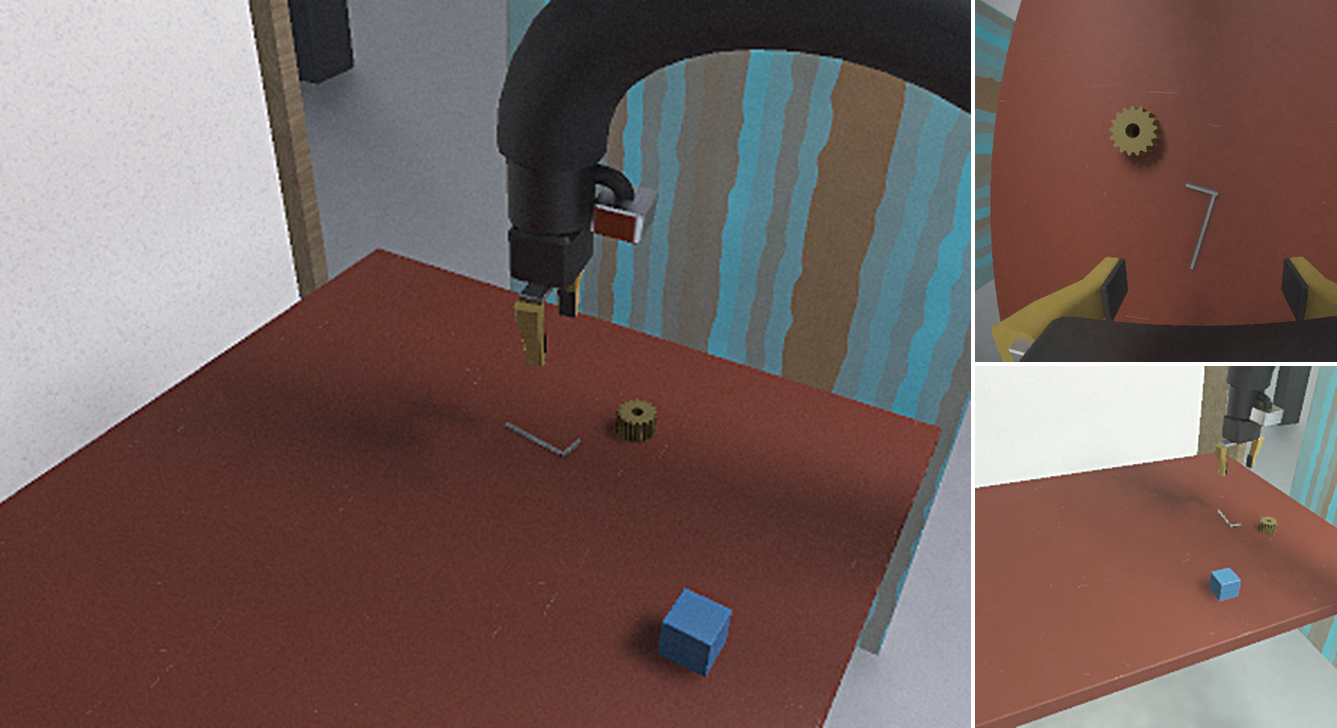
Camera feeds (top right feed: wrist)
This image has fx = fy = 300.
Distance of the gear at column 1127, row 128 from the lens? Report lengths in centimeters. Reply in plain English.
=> The z-distance from the camera to the gear at column 1127, row 128 is 21.5 cm.
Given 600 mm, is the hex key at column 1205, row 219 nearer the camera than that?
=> Yes.
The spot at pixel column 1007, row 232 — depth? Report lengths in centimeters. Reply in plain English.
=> The depth of the spot at pixel column 1007, row 232 is 26.6 cm.
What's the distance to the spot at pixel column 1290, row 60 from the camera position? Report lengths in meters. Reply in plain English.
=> The distance from the camera to the spot at pixel column 1290, row 60 is 0.203 m.
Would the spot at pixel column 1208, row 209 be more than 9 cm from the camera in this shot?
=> Yes.
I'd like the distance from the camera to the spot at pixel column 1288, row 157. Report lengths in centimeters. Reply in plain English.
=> The range from the camera to the spot at pixel column 1288, row 157 is 21.3 cm.
